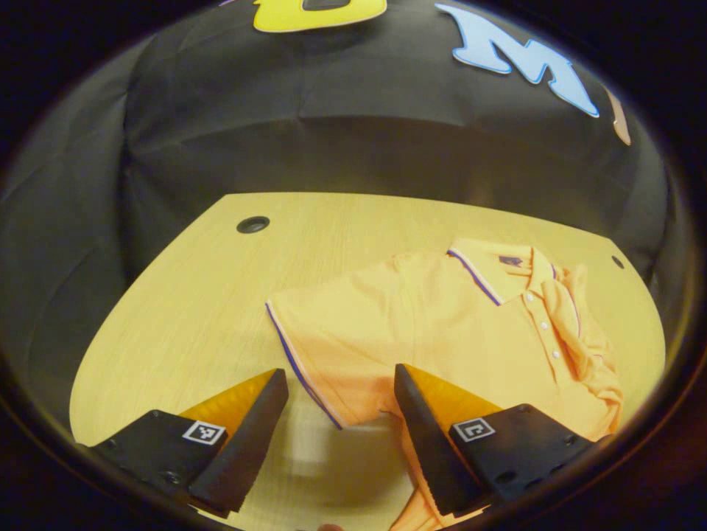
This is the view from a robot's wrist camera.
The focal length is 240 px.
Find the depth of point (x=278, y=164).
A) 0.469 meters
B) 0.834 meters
A
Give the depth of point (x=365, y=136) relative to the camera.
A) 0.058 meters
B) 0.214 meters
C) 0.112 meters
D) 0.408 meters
D
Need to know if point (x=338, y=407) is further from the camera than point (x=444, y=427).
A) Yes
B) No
A
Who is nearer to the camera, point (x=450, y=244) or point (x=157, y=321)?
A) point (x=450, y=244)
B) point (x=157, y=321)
B
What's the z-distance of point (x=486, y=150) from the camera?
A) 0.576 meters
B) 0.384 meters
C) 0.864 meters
B
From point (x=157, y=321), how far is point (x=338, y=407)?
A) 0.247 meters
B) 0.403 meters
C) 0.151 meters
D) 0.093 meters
A
